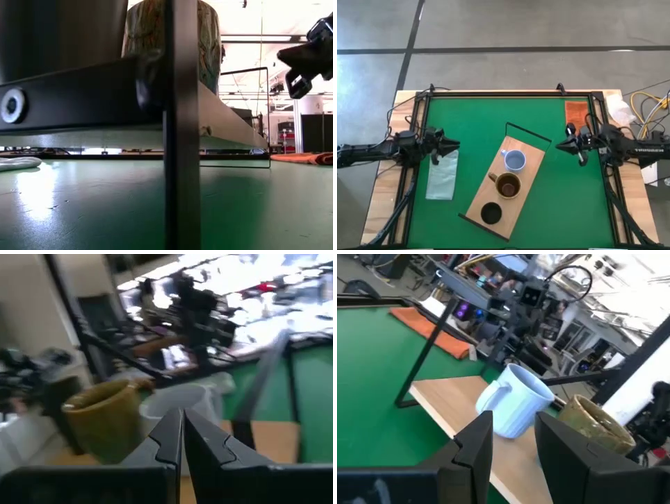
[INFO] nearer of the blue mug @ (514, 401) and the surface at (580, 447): The surface at (580, 447).
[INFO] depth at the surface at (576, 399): 332 mm.
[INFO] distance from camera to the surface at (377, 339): 448 mm.
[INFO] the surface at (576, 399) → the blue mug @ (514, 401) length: 93 mm.
